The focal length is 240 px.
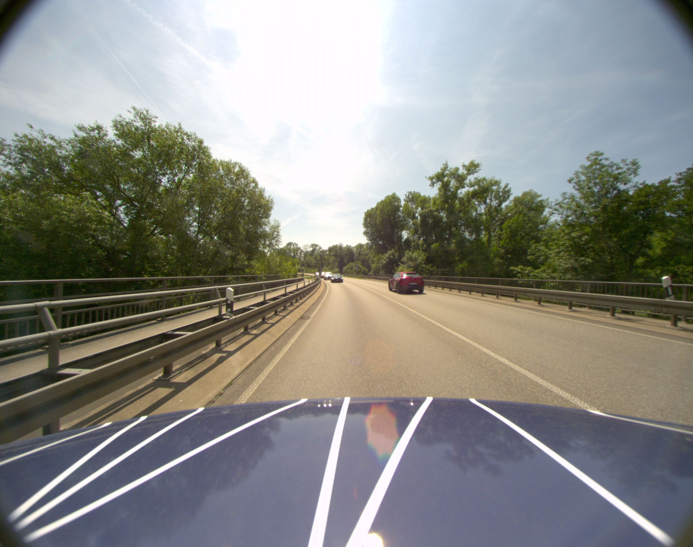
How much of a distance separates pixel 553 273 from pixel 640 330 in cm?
1778

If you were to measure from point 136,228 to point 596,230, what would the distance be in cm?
3667

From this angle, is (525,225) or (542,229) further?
(542,229)

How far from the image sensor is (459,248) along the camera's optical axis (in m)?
53.2

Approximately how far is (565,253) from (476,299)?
51.9 feet

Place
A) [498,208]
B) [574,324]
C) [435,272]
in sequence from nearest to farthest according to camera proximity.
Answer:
[574,324] → [435,272] → [498,208]

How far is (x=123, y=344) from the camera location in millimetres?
5163

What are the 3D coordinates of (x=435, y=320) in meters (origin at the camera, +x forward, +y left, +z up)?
(8.34, -2.99, -1.51)

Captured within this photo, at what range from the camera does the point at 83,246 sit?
43.1 ft

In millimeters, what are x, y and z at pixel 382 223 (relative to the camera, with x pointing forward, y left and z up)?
(70947, -10182, 15495)

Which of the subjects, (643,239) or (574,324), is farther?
(643,239)

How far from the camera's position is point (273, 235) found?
20.7 m

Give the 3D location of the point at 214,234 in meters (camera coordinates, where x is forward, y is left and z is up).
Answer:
(19.16, 10.47, 3.27)

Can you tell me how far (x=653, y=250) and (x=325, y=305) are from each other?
3459 cm

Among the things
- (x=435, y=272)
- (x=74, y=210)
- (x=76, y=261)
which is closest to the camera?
(x=74, y=210)

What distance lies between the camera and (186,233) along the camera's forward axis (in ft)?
46.4

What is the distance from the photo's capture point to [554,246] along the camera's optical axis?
77.1 ft

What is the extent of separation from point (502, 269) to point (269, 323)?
6600 cm

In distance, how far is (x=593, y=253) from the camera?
2142 cm

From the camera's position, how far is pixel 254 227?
23004 millimetres

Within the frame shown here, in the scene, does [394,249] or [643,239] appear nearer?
[643,239]

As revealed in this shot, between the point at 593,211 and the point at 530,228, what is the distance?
37.4 metres

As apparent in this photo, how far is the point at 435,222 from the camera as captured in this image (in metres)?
62.4
